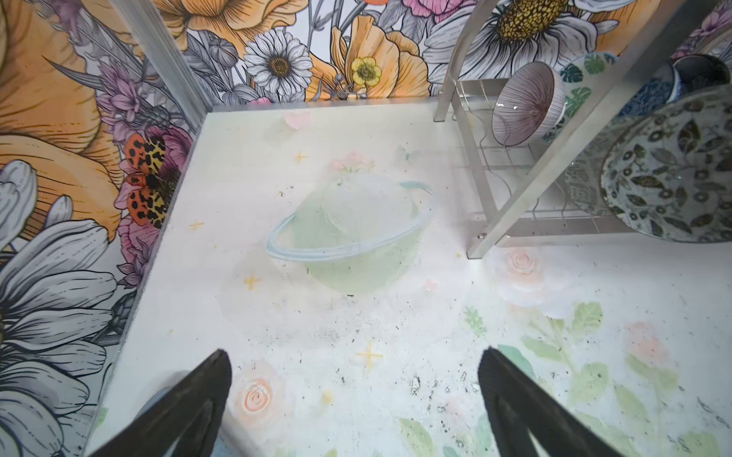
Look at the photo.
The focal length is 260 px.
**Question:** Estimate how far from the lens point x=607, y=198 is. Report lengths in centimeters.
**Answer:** 24.0 centimeters

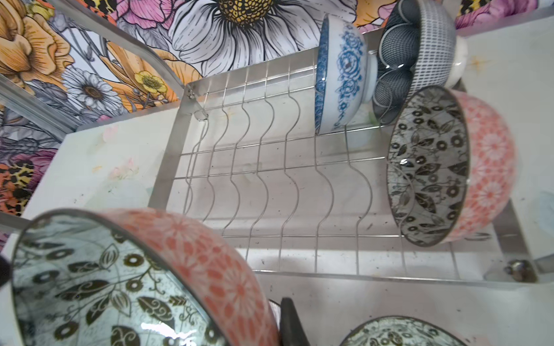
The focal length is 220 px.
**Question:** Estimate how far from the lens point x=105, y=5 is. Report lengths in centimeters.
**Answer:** 37.0 centimeters

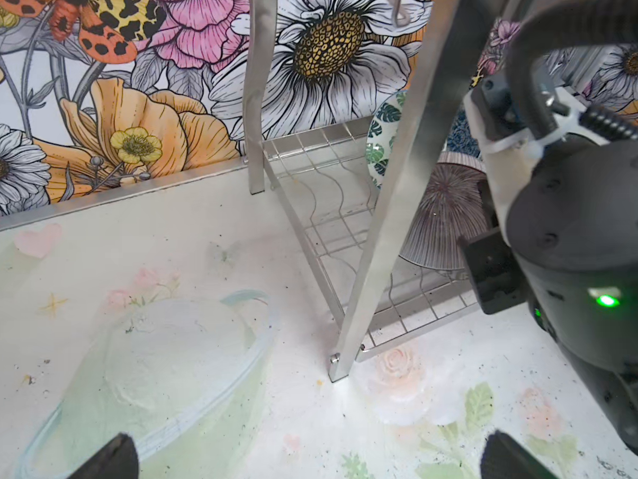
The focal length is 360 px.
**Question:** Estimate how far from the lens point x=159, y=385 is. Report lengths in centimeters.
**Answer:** 35.5 centimeters

